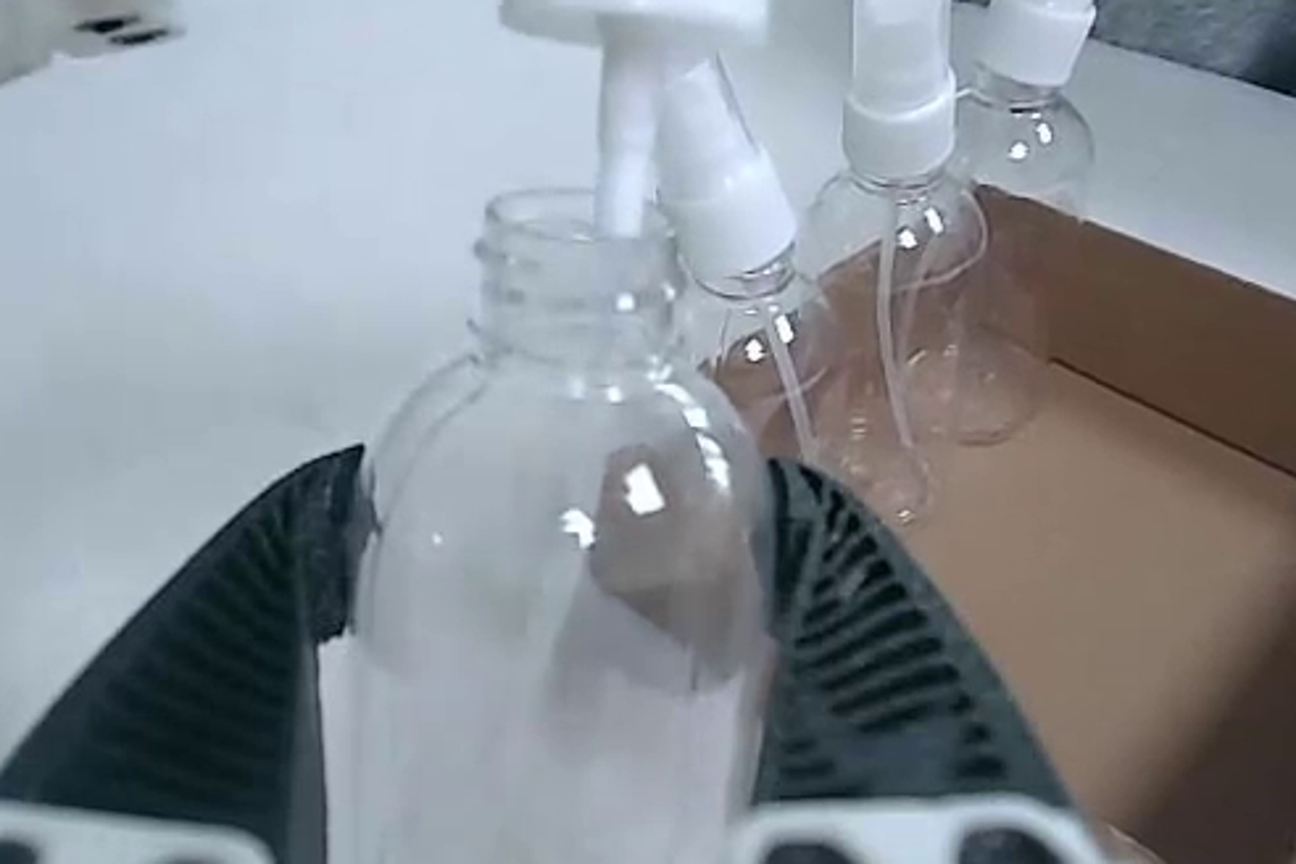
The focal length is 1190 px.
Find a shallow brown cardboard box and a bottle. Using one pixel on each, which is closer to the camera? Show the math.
Shallow brown cardboard box: pixel (1165, 562), depth ≈ 30.1 cm
Bottle: pixel (562, 601), depth ≈ 11.1 cm
Comparison: 11.1 < 30.1
Closer to the camera: bottle
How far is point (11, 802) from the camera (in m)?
0.078
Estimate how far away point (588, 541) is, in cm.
11.0
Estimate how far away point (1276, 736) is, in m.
0.263
